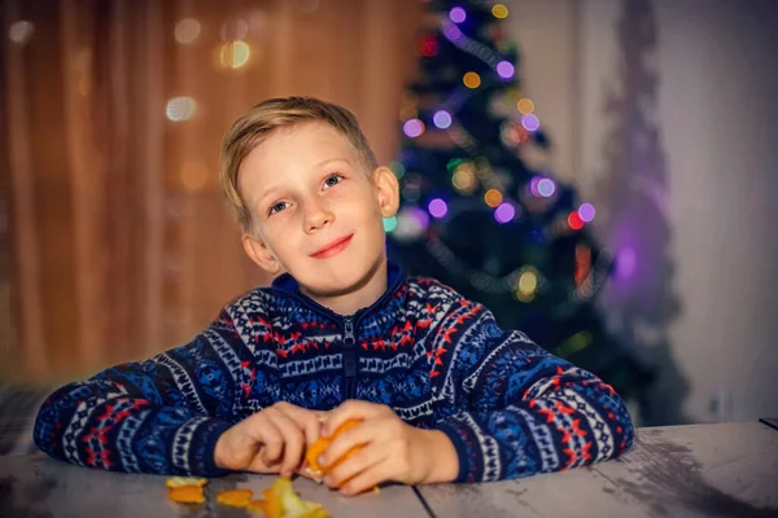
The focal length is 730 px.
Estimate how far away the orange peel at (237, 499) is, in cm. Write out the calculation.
Opposite edges: (216, 498), (253, 498)
True size: about 4.2 cm
Size in the image = 253 - 216 = 37 px
Depth = focal length * true size / size in the image = 730 * 4.2 / 37 = 82.9 cm
